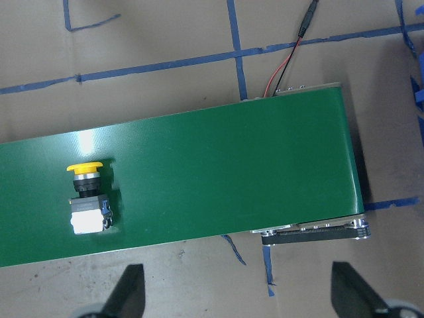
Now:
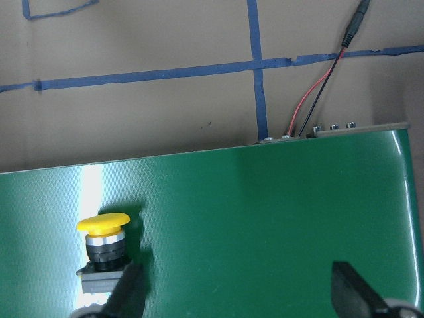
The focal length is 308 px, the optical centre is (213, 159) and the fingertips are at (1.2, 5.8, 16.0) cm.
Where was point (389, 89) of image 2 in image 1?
[336, 64]
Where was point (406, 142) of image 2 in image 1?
[339, 95]
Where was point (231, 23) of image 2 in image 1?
[217, 25]
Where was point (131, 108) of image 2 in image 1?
[147, 91]
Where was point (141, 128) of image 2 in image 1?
[155, 105]
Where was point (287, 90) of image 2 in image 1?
[261, 71]
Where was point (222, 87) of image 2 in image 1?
[213, 72]
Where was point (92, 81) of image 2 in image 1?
[118, 73]
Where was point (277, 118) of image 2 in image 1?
[254, 91]
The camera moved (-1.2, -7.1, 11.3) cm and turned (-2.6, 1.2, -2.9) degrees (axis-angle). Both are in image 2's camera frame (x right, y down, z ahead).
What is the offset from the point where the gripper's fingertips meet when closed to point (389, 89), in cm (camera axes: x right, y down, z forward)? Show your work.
In image 1: (336, 64)
Lens distortion: small
Corrected for the turn = (336, 64) rotated by (2.6, -1.2, 2.9) degrees = (335, 56)
Disparity in x = 335 − 389 = -54 px
Pixels from centre = 335 − 213 = 122 px
Depth = (focal length × move right − pixels from centre × move ahead) / disparity = (308 × (-1.2) − 122 × 11.3) / (-54) = (-369.6 − 1378.6) / (-54) = -1748.2 / (-54) = 32.4 cm
Right of the camera = (x − centre x) × depth / focal length = (389 − 213) × 32.4 / 308 = 18.5 cm
Down from the camera = (y − centre y) × depth / focal length = (89 − 159) × 32.4 / 308 = -7.4 cm
From the fingertips = (right, down, depth) − fingertips = (18.5, -7.4, 32.4) − (1.2, 5.8, 16.0) = (17.3, -13.2, 16.4) cm
Between the fingers? no
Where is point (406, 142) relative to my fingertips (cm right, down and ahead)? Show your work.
In image 1: (339, 95)
Lens distortion: small
Corrected for the turn = (339, 95) rotated by (2.6, -1.2, 2.9) degrees = (336, 87)
Disparity in x = 336 − 406 = -70 px
Pixels from centre = 336 − 213 = 123 px
Depth = (focal length × move right − pixels from centre × move ahead) / disparity = (308 × (-1.2) − 123 × 11.3) / (-70) = (-369.6 − 1389.9) / (-70) = -1759.5 / (-70) = 25.1 cm
Right of the camera = (x − centre x) × depth / focal length = (406 − 213) × 25.1 / 308 = 15.7 cm
Down from the camera = (y − centre y) × depth / focal length = (142 − 159) × 25.1 / 308 = -1.4 cm
From the fingertips = (right, down, depth) − fingertips = (15.7, -1.4, 25.1) − (1.2, 5.8, 16.0) = (14.5, -7.2, 9.1) cm
Between the fingers? no
